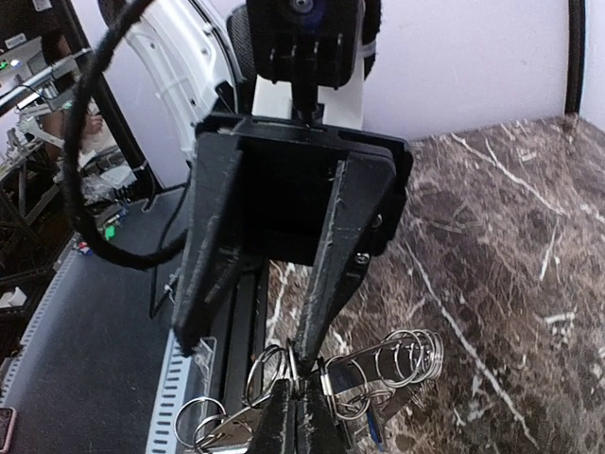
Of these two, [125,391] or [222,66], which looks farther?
[125,391]

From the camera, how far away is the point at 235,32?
0.200 metres

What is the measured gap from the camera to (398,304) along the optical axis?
0.328m

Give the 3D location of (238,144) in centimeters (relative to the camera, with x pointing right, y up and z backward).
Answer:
(-2.3, 3.4, -12.9)

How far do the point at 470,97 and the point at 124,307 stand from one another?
0.747m

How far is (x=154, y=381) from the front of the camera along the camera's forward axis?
1.066ft

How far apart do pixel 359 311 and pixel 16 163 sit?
3612 mm

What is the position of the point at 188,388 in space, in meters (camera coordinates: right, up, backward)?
(-0.114, -0.174, -0.311)

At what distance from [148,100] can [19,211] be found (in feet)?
10.415

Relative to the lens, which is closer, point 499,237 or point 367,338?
point 367,338

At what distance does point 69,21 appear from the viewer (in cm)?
42.9

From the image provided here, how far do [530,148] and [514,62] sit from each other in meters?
0.215

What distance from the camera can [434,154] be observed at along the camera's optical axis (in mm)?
520

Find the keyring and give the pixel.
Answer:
[384, 364]

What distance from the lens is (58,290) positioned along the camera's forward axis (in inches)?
20.42

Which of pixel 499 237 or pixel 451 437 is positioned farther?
pixel 499 237

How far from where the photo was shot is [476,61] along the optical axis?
1.699ft

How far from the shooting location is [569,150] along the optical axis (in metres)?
0.424
